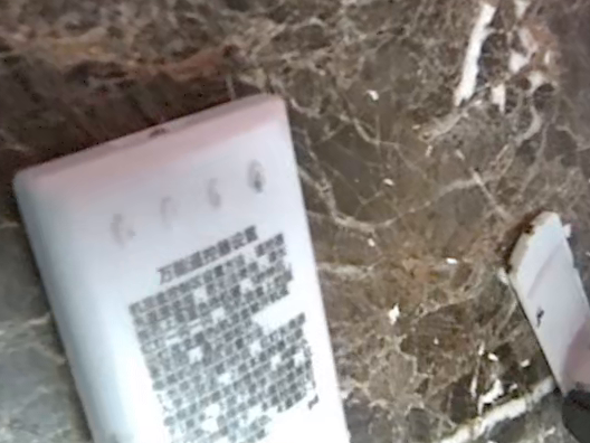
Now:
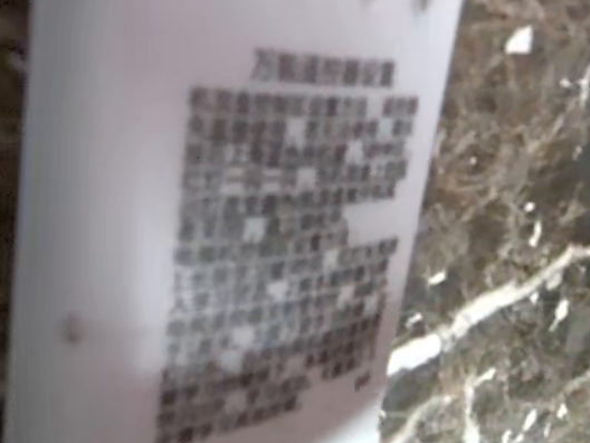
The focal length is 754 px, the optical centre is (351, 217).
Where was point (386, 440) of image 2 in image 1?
out of view
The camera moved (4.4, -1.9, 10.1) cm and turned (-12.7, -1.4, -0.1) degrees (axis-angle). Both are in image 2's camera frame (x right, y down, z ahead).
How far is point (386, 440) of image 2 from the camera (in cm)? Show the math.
Match in image 1: out of view, so can't triangulate
Estimated depth ≈ 13.5 cm
